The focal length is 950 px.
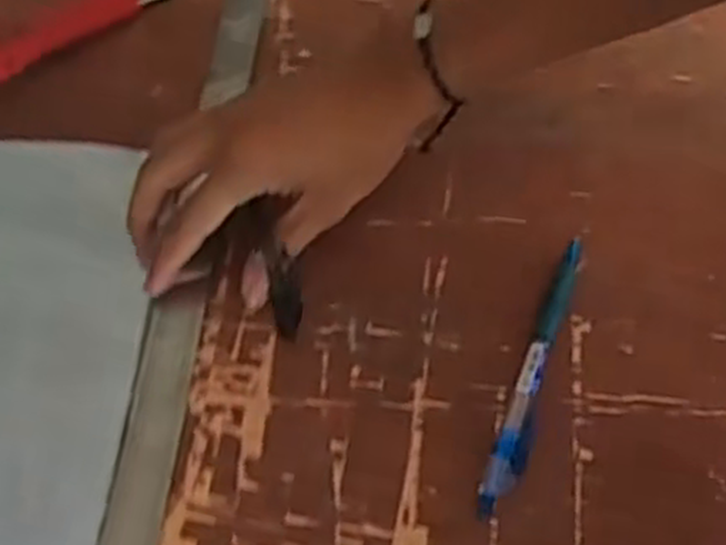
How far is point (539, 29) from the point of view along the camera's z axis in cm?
41.1

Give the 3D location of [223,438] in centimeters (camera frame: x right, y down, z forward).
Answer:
(-6.4, 7.6, 43.4)

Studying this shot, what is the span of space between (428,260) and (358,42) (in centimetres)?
15.7

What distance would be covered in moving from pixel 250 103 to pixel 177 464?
6.63 inches

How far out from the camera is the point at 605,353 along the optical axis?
17.42 inches

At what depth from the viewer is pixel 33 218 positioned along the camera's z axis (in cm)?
49.5

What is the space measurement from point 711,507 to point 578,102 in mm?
224

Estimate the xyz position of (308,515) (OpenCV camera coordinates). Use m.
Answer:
(-0.024, 0.106, 0.414)

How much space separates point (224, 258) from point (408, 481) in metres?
0.150

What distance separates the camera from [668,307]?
0.449 meters

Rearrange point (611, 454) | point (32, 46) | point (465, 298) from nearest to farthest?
1. point (611, 454)
2. point (465, 298)
3. point (32, 46)

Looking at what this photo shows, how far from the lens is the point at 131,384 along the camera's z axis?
0.448 m

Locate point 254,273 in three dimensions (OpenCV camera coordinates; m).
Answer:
(-0.052, 0.000, 0.455)

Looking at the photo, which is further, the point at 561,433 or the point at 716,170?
the point at 716,170

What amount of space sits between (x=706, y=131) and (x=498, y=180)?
11.5 cm

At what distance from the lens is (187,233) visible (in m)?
0.448

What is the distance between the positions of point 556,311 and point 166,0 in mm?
307

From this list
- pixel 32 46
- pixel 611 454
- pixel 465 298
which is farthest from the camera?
pixel 32 46

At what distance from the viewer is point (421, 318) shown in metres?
0.457

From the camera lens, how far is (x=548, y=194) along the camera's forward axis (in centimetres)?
49.1

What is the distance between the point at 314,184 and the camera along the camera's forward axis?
44.4cm

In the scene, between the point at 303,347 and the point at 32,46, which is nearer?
the point at 303,347
